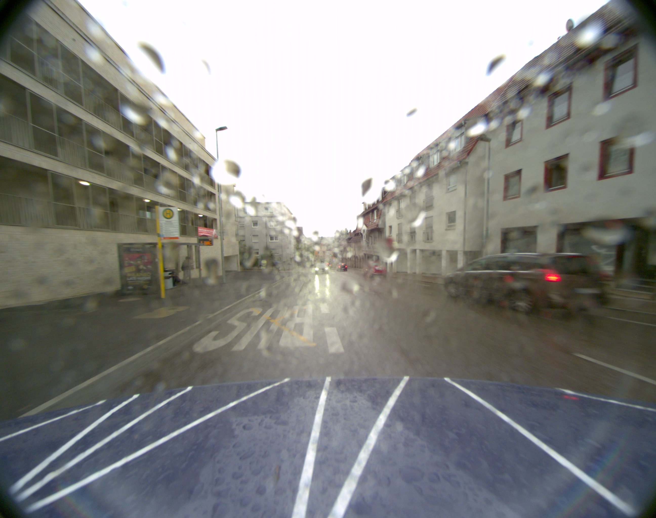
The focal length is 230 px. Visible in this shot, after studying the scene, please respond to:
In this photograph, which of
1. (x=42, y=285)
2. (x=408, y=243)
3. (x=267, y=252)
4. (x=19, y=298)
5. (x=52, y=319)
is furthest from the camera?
(x=267, y=252)

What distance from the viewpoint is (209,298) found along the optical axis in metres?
10.1

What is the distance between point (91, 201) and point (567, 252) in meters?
21.8

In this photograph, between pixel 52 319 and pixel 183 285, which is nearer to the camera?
pixel 52 319

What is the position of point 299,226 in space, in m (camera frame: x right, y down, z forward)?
(-9.97, -11.90, 77.84)

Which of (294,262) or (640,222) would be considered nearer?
(640,222)

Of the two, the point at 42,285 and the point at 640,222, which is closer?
the point at 640,222

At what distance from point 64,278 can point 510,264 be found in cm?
1691

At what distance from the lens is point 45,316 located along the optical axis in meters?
7.16

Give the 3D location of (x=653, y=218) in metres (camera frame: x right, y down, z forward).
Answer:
(10.01, -1.34, 7.12)

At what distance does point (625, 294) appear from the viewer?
4.54 meters

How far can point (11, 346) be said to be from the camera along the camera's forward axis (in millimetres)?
4459

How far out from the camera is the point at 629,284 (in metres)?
4.60

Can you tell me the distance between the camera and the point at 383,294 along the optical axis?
10.2 meters

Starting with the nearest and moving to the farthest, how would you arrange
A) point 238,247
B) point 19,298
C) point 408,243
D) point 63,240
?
point 19,298
point 63,240
point 408,243
point 238,247

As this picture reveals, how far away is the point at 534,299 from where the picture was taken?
5.53 metres

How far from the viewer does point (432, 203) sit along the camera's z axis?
760 inches

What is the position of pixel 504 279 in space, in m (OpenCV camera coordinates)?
(4.94, 0.51, 6.49)

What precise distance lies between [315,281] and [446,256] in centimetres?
1038

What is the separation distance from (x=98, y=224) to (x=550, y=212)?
70.0ft

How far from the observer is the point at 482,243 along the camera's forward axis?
49.9 ft

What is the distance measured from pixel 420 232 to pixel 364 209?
24844mm

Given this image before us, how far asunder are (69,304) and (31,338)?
585 centimetres
